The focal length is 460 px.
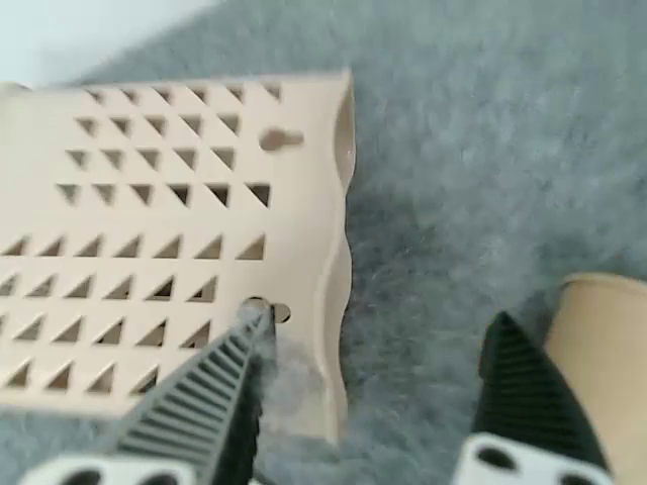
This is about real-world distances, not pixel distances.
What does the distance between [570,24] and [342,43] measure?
0.327 ft

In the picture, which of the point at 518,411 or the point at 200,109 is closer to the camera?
the point at 518,411

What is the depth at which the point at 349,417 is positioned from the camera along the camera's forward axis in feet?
0.613

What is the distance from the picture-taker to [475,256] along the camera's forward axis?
0.630ft

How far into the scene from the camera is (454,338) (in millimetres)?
188

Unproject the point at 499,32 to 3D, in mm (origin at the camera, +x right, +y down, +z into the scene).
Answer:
(81, -91, 202)

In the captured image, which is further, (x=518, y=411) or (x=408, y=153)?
(x=408, y=153)

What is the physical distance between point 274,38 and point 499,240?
134mm

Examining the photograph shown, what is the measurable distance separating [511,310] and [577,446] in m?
0.117

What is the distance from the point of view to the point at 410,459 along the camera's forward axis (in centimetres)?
18.3

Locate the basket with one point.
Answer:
(183, 202)

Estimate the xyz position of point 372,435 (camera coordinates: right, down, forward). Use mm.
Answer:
(23, 79, 185)

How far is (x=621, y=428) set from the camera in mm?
127

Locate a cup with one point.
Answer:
(607, 354)

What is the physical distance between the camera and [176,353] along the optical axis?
0.486 ft

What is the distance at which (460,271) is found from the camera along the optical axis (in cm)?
19.2

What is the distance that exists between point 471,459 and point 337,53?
18.1cm

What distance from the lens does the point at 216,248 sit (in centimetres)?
16.1
